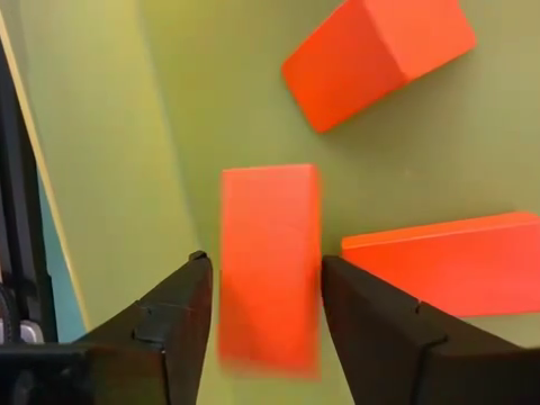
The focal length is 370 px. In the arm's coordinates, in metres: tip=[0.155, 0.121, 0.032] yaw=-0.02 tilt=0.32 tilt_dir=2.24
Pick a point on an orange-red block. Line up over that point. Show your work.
Orange-red block: at (385, 39)
Going straight down, the gripper lands at: (268, 269)
Offset right in the picture ≈ 0.032 m
Offset up in the picture ≈ 0.065 m
Picture right, in the arm's axes = (cos(yaw), sin(yaw)) = (cos(-0.02), sin(-0.02)) = (1.000, -0.020)
Picture up, in the arm's axes = (-sin(yaw), cos(yaw)) = (0.020, 1.000)
Move = offset right · picture right + offset up · picture up = 0.032 · (1.000, -0.020) + 0.065 · (0.020, 1.000) = (0.033, 0.064) m
Target = tip + move = (0.155, 0.121) + (0.033, 0.064) = (0.188, 0.185) m
Length of the move = √(0.033² + 0.064²) = 0.072 m
Lined up to begin with (within 0.02 m)? 0.072 ≥ 0.02, so no
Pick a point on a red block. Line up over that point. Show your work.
Red block: at (270, 198)
Going straight down, the gripper lands at: (268, 269)
Offset right in the picture ≈ 0.001 m
Offset up in the picture ≈ 0.022 m
Picture right, in the arm's axes = (cos(yaw), sin(yaw)) = (cos(-0.02), sin(-0.02)) = (1.000, -0.020)
Picture up, in the arm's axes = (-sin(yaw), cos(yaw)) = (0.020, 1.000)
Move = offset right · picture right + offset up · picture up = 0.001 · (1.000, -0.020) + 0.022 · (0.020, 1.000) = (0.001, 0.022) m
Target = tip + move = (0.155, 0.121) + (0.001, 0.022) = (0.156, 0.143) m
Length of the move = √(0.001² + 0.022²) = 0.022 m
Lined up to begin with (within 0.02 m)? 0.022 ≥ 0.02, so no
